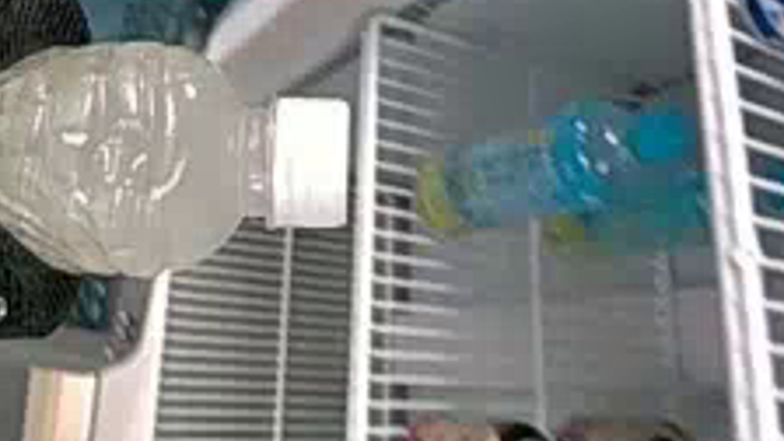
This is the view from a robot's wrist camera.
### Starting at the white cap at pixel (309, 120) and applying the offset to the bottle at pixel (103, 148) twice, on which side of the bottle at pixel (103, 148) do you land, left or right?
left

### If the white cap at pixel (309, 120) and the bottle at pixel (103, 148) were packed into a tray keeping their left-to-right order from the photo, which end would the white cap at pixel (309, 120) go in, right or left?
right

